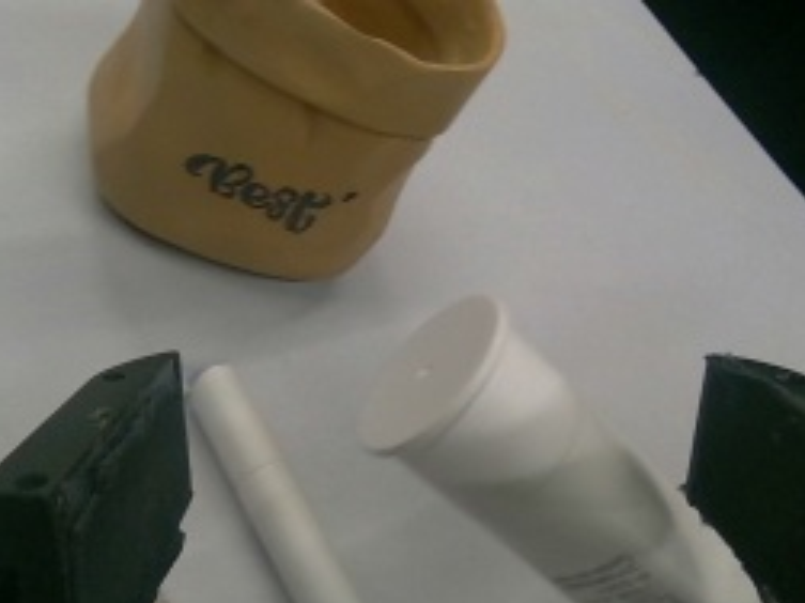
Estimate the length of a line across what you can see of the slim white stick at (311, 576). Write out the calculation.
Actual size: about 1.2 cm
Edge pixels: (288, 589), (336, 563)
Apparent size = sqrt((336 - 288)^2 + (589 - 563)^2) = 55 px
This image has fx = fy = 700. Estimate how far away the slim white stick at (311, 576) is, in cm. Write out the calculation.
Distance from the camera = focal length * actual size / apparent size = 700 * 1.2 / 55 = 15.3 cm
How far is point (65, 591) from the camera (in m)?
0.067
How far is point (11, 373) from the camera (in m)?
0.149
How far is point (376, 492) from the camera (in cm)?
17.7
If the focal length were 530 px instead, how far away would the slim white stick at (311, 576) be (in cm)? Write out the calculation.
Distance from the camera = focal length * actual size / apparent size = 530 * 1.2 / 55 = 11.6 cm
